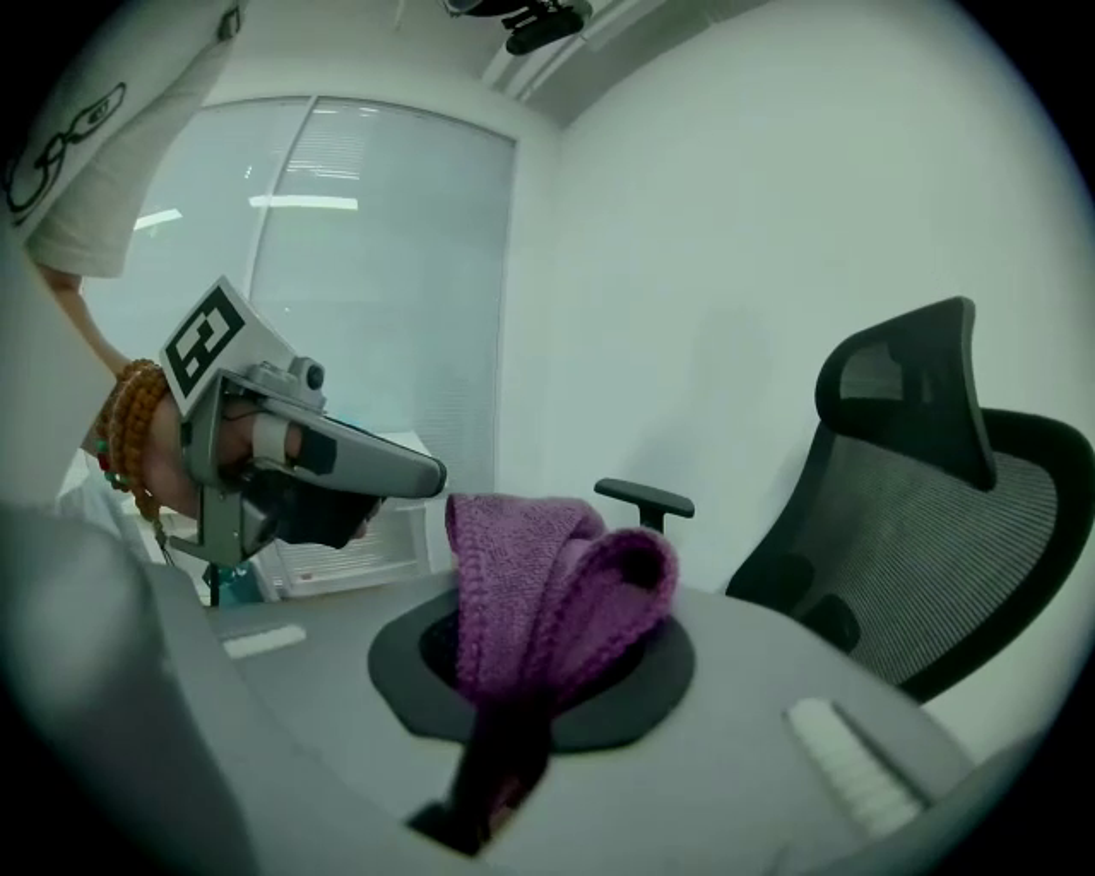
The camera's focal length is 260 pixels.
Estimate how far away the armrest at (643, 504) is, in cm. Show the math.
True span ≈ 22.2 cm
Opposite edges: (593, 488), (683, 518)
Apparent span = √((683 − 593)² + (518 − 488)²) = 95 px
Distance = focal length × true span ÷ apparent span = 260 × 22.2 ÷ 95 = 60.8 cm
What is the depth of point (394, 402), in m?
1.076
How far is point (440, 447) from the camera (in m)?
1.230
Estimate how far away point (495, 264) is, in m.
1.140
